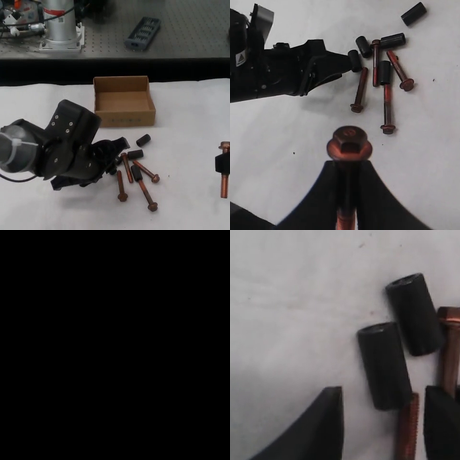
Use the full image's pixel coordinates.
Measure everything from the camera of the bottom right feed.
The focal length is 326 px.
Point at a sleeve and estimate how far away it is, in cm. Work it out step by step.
Location: (383, 364)
Edges: (365, 371), (406, 363)
Span in the image = √((406 − 365)² + (371 − 363)²) = 42 px
True span ≈ 1.8 cm
Distance = focal length × true span / span in the image = 326 × 1.8 / 42 = 14.0 cm
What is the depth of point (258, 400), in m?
0.122
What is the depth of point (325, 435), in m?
0.088
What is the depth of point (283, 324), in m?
0.126
